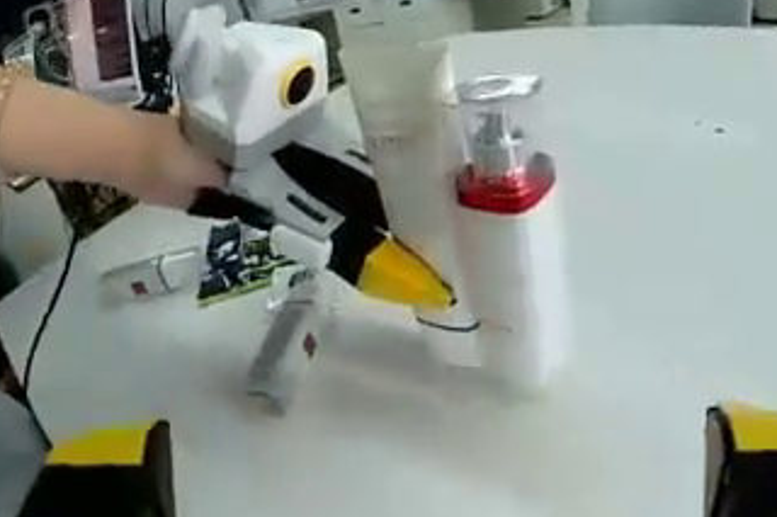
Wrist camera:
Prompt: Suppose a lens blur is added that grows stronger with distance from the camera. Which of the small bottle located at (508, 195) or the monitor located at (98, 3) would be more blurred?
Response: the monitor

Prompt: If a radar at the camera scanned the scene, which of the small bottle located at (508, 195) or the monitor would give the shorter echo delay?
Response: the small bottle

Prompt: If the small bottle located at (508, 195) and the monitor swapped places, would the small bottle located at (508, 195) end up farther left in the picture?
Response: yes

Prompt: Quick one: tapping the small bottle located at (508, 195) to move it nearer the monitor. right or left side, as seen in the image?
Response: right

